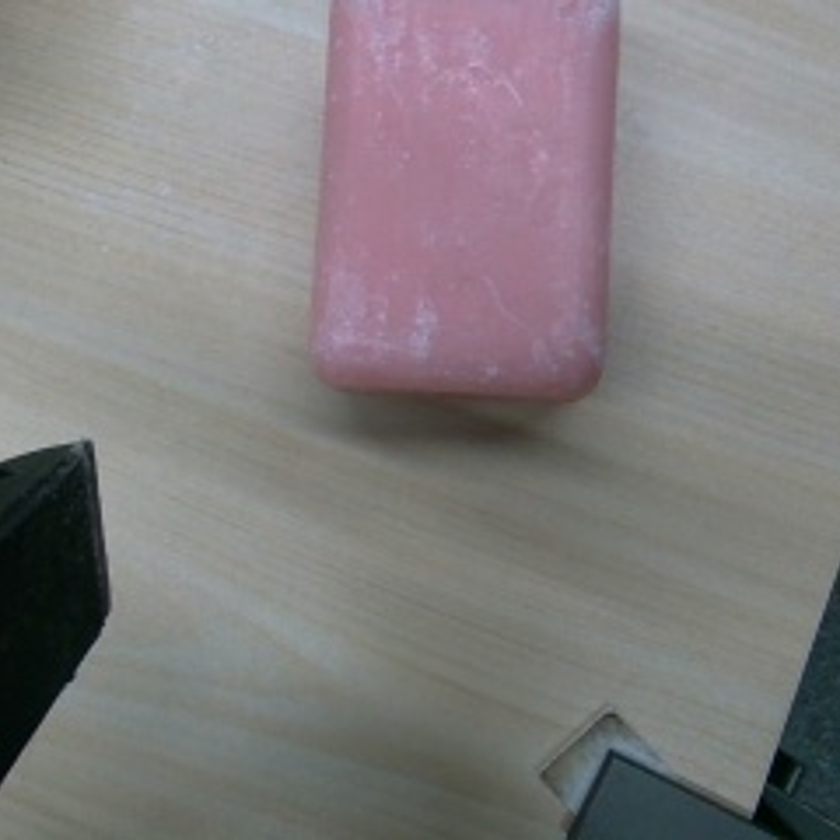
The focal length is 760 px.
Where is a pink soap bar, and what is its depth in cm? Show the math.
Pixel: (467, 194)
Endpoints: (321, 187), (611, 202)
Size in pixels = √((611 - 321)² + (202 - 187)²) = 290 px
Physical size ≈ 5.1 cm
Depth = focal length · physical size / size in pixels = 760 · 5.1 / 290 = 13.4 cm
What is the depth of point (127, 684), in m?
0.16
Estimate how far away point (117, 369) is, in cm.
16.6
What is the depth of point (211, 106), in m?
0.17
